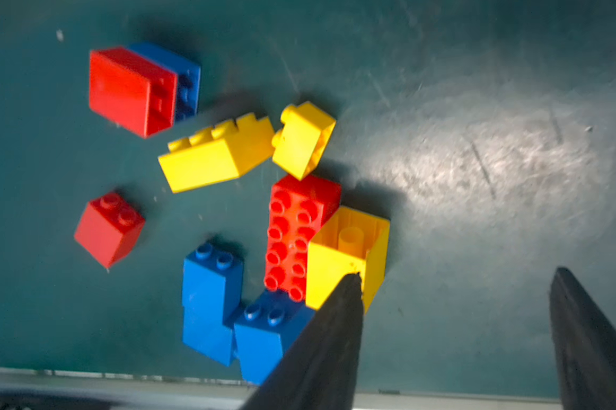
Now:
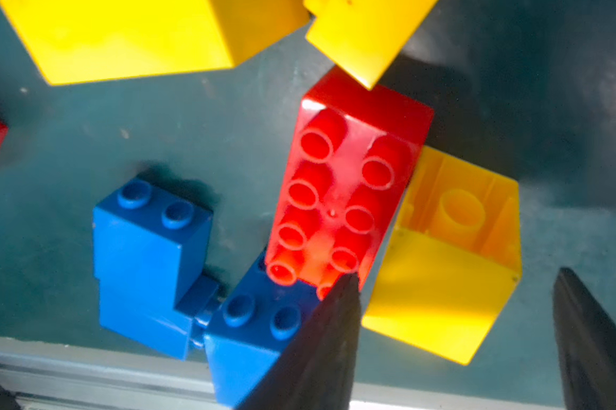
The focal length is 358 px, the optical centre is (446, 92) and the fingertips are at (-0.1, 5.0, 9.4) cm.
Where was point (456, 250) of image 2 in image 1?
[348, 257]
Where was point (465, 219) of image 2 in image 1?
[350, 239]
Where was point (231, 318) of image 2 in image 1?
[248, 314]
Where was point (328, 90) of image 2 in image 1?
[283, 181]
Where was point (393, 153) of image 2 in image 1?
[310, 208]
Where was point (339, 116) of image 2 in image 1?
[287, 192]
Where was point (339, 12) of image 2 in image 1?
[283, 146]
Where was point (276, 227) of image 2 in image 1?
[266, 254]
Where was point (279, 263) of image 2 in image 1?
[270, 276]
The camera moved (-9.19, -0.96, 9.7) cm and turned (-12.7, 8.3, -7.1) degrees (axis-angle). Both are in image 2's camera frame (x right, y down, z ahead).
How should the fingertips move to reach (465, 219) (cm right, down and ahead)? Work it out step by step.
Same point in image 1: (350, 239)
Lens distortion: small
Corrected for the turn = (350, 239) rotated by (12.7, -8.3, 7.1) degrees = (287, 142)
Shift in x = 287 - 465 = -178 px
Pixels from centre = 287 - 446 = -159 px
Depth = (focal length * move right - pixels from centre * move ahead) / shift = (358 * (-9.19) - (-159) * 9.7) / (-178) = (-3290.02 - (-1542.3)) / (-178) = -1747.72 / (-178) = 9.8 cm
Right of the camera: about 0.5 cm
Down from the camera: about 3.3 cm
Offset = (right, down, depth) - fingertips = (0.5, 3.3, 9.8) - (-0.1, 5.0, 9.4) = (0.6, -1.7, 0.4) cm
Between the fingers? maybe
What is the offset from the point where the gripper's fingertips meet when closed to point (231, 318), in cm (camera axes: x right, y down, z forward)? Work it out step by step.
Same point in image 1: (248, 314)
Lens distortion: small
Corrected for the turn = (248, 314) rotated by (12.7, -8.3, 7.1) degrees = (177, 203)
Shift in y = 203 - 318 = -115 px
Pixels from centre = 203 - 92 = 111 px
Depth = (focal length * move down - pixels from centre * move ahead) / shift = (358 * (-0.96) - 111 * 9.7) / (-115) = (-343.68 - 1076.7) / (-115) = -1420.38 / (-115) = 12.4 cm
Right of the camera: about -7.5 cm
Down from the camera: about 7.4 cm
Offset = (right, down, depth) - fingertips = (-7.5, 7.4, 12.4) - (-0.1, 5.0, 9.4) = (-7.4, 2.4, 3.0) cm
Between the fingers? no
